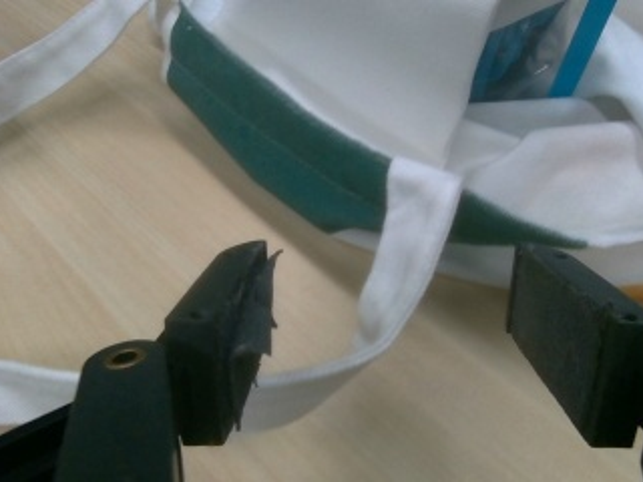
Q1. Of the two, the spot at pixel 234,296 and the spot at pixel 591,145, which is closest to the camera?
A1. The spot at pixel 234,296

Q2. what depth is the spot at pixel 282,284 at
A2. 19.0 cm

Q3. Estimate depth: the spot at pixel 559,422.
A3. 15.1 cm

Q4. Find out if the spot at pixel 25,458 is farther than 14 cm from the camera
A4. Nope

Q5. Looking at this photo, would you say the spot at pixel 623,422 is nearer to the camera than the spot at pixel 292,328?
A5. Yep

